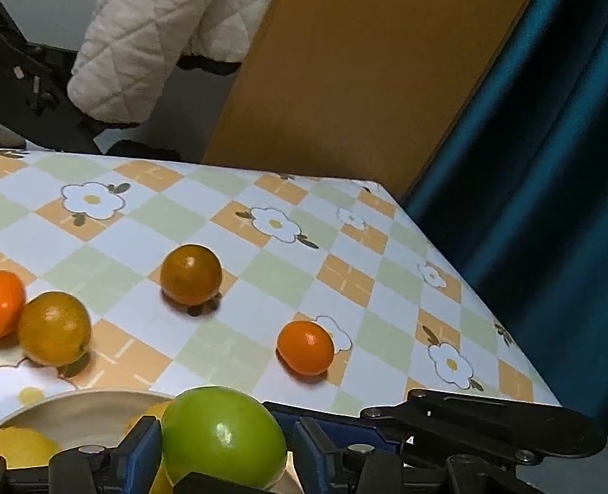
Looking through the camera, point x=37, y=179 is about 0.374 m away.
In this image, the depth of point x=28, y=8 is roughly 1.042 m.
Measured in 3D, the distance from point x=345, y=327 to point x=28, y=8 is 1.244 m.
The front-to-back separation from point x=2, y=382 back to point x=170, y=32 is 0.482 m.
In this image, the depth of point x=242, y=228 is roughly 0.452 m.
